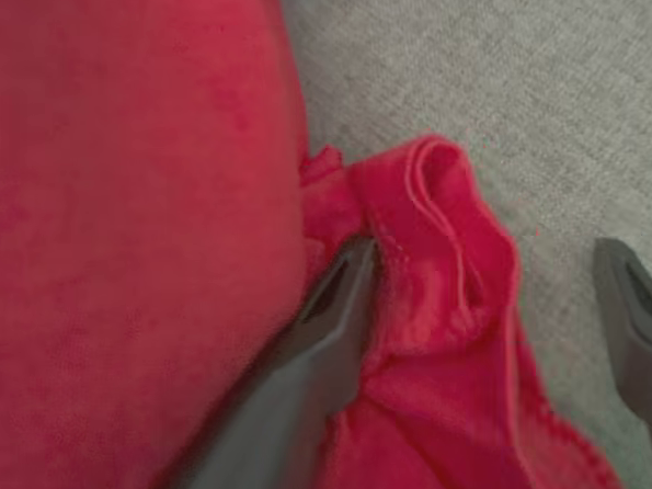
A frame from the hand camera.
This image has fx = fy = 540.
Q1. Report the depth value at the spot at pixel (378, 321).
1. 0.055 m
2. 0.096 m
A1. 2.

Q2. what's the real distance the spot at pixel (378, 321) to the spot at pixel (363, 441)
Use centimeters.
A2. 1.9 cm

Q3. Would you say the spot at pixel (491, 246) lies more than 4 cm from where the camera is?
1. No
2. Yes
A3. 2.

